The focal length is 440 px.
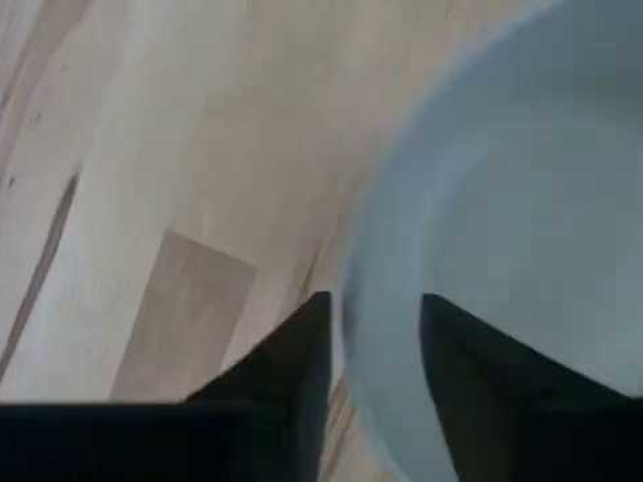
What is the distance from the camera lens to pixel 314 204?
0.642ft

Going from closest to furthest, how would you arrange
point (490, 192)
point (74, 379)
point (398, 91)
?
point (490, 192)
point (398, 91)
point (74, 379)

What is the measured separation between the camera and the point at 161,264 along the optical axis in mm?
203

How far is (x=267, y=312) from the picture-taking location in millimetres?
202

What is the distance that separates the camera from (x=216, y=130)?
195mm

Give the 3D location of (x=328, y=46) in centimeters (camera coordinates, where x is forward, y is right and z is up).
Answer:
(18.8, 0.3, 8.5)

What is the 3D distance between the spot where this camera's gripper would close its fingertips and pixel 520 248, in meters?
0.083

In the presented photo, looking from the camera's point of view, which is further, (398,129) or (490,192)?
(398,129)

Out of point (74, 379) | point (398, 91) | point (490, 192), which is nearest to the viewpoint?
point (490, 192)

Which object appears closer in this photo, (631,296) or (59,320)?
(631,296)

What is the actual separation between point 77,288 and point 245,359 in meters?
0.171

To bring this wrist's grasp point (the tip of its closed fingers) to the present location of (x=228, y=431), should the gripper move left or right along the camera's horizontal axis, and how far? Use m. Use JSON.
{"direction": "left", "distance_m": 0.022}

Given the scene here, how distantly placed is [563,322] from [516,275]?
27 mm

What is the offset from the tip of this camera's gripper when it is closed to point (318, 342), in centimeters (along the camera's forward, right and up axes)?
(-3.1, -1.5, 0.1)

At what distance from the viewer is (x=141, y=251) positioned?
0.203m

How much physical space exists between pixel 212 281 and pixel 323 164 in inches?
2.93

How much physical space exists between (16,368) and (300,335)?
0.201 m

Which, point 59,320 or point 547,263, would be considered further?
point 59,320

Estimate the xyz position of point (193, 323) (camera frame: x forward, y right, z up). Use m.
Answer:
(0.205, -0.060, -0.039)

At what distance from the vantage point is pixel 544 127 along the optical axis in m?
0.152

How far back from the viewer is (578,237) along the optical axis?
0.527 feet

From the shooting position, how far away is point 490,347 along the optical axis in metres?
0.073

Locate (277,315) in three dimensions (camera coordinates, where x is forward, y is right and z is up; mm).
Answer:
(202, -20, -34)

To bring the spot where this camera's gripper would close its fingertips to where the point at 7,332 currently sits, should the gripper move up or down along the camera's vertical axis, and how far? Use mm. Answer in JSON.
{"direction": "down", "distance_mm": 25}

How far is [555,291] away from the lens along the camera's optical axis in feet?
0.538

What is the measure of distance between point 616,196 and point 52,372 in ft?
0.847

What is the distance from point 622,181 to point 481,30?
0.280 feet
